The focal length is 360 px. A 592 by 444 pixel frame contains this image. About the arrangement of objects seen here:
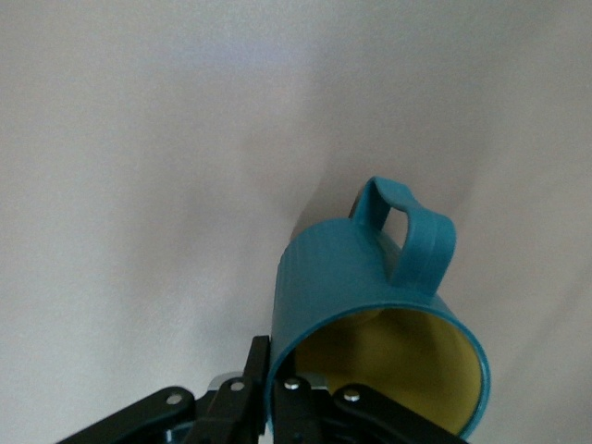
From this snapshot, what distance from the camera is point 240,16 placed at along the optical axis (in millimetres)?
173

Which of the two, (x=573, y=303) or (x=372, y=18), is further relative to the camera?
(x=573, y=303)

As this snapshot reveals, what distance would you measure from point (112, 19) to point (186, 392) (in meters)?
0.171

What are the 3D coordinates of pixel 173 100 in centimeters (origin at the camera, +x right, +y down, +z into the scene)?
(-6.4, -6.4, 18.4)

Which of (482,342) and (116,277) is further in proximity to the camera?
(482,342)

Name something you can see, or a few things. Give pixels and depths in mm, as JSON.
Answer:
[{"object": "cup", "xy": [371, 286], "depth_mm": 123}]

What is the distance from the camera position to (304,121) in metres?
0.191

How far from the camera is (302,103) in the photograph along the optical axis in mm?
188

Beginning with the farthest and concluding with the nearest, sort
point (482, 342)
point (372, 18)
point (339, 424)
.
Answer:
point (482, 342) > point (372, 18) > point (339, 424)

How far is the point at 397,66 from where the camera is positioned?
185 millimetres

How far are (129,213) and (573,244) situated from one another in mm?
273

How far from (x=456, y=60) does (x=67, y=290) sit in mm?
263

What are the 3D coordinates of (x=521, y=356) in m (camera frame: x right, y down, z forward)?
(0.158, 0.095, 0.252)

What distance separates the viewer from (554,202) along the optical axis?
214mm

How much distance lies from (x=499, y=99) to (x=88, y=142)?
0.222 m

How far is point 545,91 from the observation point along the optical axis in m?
0.191

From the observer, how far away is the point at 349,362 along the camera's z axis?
189 millimetres

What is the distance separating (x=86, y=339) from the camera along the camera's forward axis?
238mm
